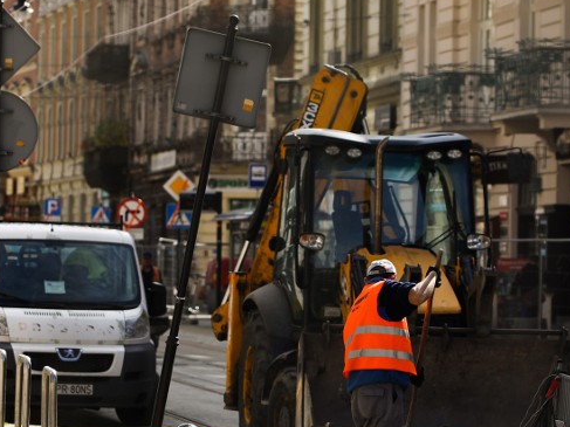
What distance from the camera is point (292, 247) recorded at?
14.8 metres

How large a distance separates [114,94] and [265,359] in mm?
59030

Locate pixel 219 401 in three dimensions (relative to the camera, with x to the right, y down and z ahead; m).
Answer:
(-0.75, 2.14, 21.19)

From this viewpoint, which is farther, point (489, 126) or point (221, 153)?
point (221, 153)

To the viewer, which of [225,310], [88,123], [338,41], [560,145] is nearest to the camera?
[225,310]

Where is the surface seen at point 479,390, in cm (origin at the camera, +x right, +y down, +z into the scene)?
(142, 129, 1360)

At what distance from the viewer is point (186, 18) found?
61356 mm

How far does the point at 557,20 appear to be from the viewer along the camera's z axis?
35.0m

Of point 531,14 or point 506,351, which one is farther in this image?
point 531,14

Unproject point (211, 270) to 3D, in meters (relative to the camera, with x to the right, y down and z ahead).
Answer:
(-1.78, 1.38, 44.93)

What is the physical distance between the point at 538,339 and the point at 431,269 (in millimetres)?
3518

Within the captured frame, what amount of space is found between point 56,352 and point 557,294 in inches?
422

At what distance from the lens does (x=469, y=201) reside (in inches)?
596

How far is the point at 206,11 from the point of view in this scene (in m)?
56.1

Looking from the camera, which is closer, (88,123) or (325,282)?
(325,282)

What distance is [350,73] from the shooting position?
56.0 ft

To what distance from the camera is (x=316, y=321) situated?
14.5 m

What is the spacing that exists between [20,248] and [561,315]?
34.4ft

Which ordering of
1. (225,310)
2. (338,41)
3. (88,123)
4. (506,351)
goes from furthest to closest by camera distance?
1. (88,123)
2. (338,41)
3. (225,310)
4. (506,351)

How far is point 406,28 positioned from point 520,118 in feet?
29.5

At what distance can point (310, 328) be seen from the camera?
14.0m

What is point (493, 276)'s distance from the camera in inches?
569

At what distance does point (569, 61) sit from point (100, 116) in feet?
144
